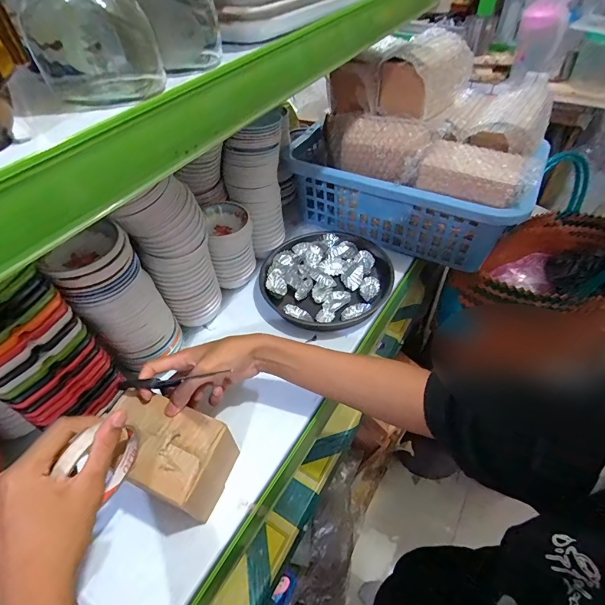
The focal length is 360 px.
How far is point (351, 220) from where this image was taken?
663 millimetres

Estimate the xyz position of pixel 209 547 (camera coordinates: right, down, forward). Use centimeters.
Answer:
(-9.9, 26.0, 38.1)

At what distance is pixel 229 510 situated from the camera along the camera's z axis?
0.400 metres

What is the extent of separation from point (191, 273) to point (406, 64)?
44.4 cm

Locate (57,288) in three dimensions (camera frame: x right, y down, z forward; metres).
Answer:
(-0.240, -0.014, 0.352)

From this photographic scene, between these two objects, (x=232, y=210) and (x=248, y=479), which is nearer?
(x=248, y=479)

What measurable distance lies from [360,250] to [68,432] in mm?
504

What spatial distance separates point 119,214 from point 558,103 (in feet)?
5.628

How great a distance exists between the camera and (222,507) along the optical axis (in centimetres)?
40.1

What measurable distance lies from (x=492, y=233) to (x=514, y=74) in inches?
61.49

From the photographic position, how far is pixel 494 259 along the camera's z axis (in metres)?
0.800

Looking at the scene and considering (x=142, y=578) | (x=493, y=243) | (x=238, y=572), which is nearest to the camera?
(x=142, y=578)

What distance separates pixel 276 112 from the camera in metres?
0.529

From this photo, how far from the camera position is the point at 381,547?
6.821ft

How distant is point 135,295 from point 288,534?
14.89 inches

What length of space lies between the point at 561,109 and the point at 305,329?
155.7cm

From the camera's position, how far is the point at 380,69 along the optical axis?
574 millimetres

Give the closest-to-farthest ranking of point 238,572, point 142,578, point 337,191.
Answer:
1. point 142,578
2. point 238,572
3. point 337,191

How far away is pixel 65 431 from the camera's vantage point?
0.290 metres

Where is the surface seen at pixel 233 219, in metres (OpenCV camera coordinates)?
(-0.109, -0.131, 0.569)

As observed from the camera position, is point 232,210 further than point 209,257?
Yes

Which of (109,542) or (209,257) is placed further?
(209,257)

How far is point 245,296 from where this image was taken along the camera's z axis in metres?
0.612
